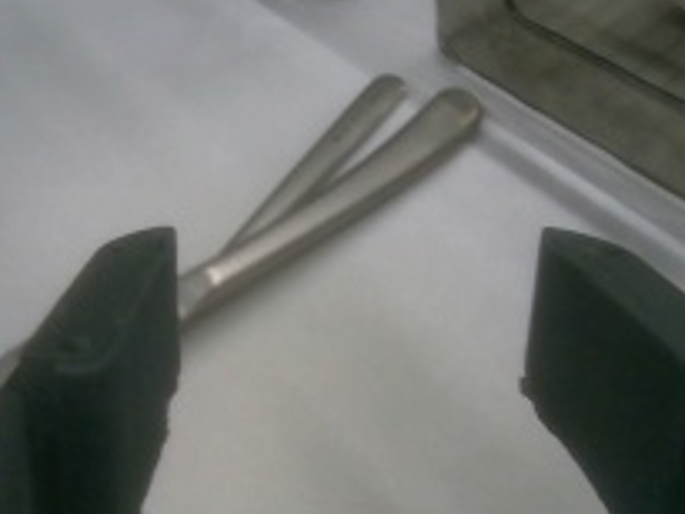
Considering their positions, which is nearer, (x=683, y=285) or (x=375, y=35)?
(x=683, y=285)

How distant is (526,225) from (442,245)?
0.024 meters

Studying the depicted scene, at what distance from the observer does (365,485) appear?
0.557 ft

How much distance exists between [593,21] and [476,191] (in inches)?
3.45

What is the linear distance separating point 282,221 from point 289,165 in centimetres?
3.0

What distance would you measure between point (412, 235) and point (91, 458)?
0.492ft

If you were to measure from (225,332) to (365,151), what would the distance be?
75 mm

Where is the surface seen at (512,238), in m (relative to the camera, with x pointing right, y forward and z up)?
(0.047, 0.207, 0.005)

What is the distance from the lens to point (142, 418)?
8.2cm

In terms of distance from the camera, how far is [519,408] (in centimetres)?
17.8

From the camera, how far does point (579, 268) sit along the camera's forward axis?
0.088m

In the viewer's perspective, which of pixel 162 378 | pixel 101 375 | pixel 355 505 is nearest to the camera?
pixel 101 375

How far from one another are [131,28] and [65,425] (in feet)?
0.823

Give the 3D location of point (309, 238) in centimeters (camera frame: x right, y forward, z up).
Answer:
(-1.0, 20.9, 0.5)

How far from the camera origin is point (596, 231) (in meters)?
0.207

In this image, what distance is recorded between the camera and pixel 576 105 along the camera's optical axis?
217 millimetres

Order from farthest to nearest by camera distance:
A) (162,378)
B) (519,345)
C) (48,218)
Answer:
(48,218) > (519,345) > (162,378)

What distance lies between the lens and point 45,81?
272 millimetres

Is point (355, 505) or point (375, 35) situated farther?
point (375, 35)

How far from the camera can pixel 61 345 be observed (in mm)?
72

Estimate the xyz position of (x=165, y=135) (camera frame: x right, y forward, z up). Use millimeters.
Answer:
(-62, 247, 42)

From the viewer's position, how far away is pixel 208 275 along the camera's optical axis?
0.194m

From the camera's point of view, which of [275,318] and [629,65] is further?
[629,65]
